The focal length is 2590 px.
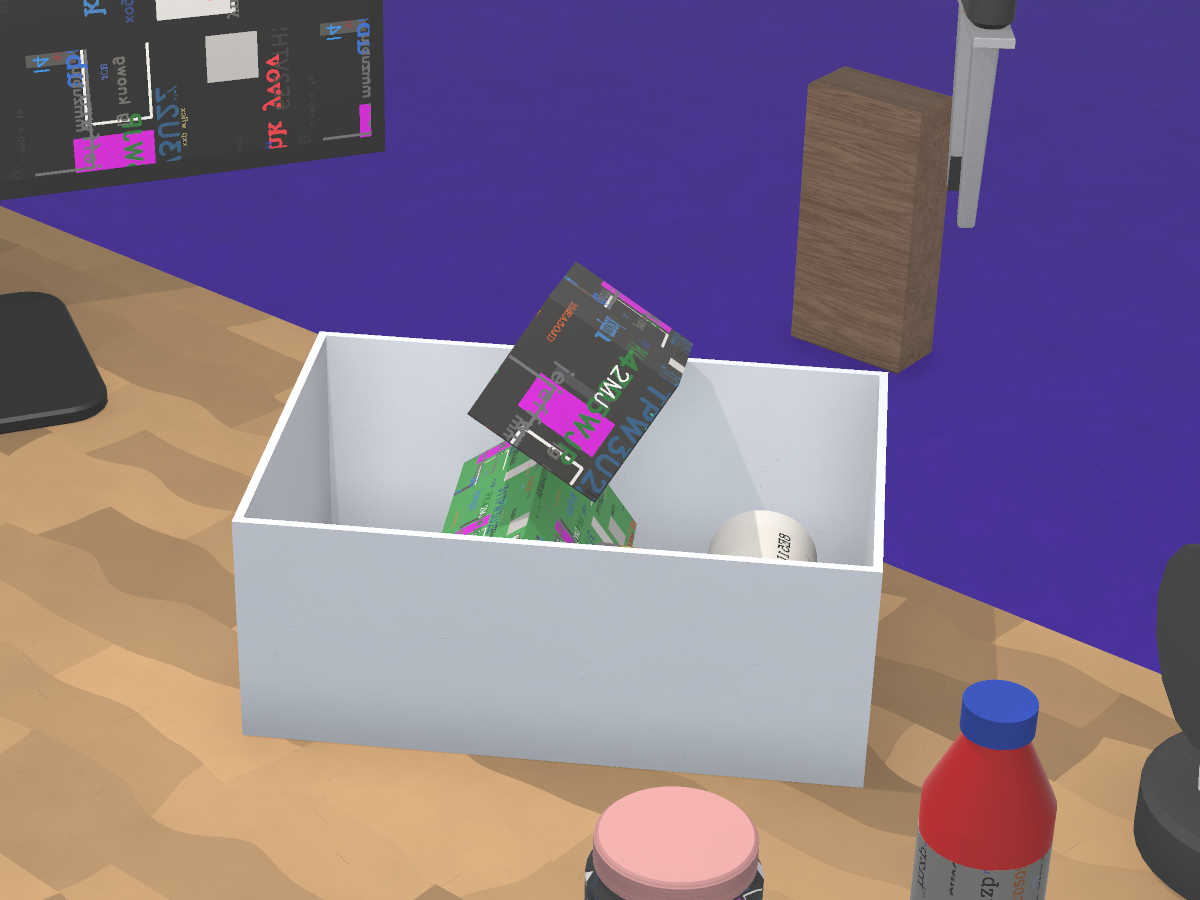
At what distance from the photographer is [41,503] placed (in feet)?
4.74

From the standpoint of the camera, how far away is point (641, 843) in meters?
1.03

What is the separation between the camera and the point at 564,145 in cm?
392.5

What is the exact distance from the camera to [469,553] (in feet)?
3.91

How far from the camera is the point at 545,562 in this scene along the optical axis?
119.0 centimetres

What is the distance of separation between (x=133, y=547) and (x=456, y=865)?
0.33 metres

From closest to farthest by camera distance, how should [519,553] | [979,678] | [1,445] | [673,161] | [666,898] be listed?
[666,898] < [519,553] < [979,678] < [1,445] < [673,161]

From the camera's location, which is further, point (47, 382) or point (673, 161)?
point (673, 161)

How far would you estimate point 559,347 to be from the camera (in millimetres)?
1214

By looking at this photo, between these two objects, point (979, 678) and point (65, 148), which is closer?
point (979, 678)

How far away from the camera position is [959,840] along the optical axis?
102.8 centimetres

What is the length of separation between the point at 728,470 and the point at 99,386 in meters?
0.41

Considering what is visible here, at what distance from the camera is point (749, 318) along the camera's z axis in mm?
3419

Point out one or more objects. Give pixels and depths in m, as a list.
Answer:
- box (584, 382): 1.216 m

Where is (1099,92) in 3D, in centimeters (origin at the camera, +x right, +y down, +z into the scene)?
(80.4, -57.6, 417.6)

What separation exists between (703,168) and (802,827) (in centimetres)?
272.3

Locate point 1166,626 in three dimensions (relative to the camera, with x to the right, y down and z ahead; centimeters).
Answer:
(25.4, 7.9, 116.2)

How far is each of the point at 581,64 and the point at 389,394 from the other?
2.91 meters
